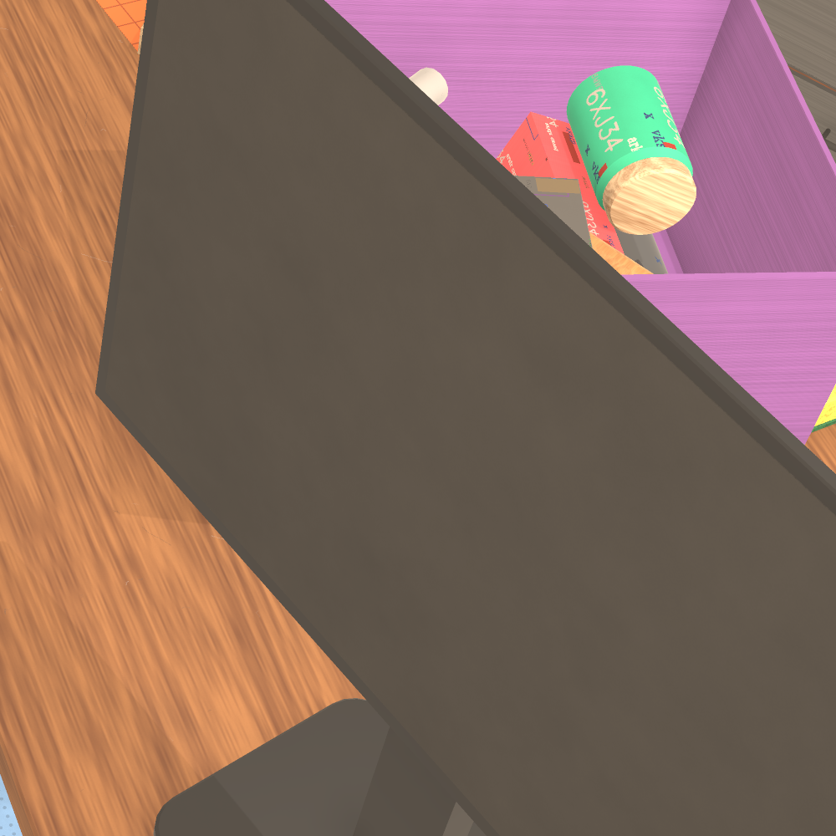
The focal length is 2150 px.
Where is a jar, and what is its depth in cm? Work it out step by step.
Position in the image: (631, 150)
Opposite edges: (600, 71), (663, 229)
Span in pixels = sqrt((663 - 600)**2 + (229 - 71)**2) = 170 px
True span ~ 11.7 cm
Distance from the camera = focal length * true span / span in pixels = 2150 * 11.7 / 170 = 148.0 cm
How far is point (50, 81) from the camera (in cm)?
163.7
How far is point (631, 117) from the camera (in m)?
1.44
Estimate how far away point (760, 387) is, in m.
1.40
